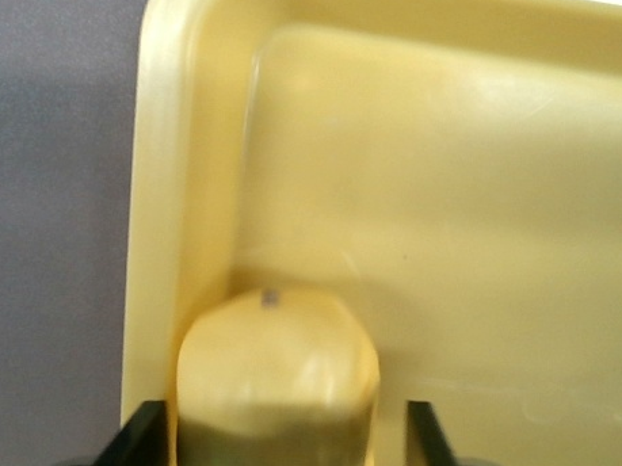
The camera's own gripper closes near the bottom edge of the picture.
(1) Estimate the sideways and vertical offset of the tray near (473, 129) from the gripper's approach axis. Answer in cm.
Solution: right 5.8 cm; up 9.9 cm
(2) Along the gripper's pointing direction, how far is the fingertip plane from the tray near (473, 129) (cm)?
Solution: approximately 0.8 cm
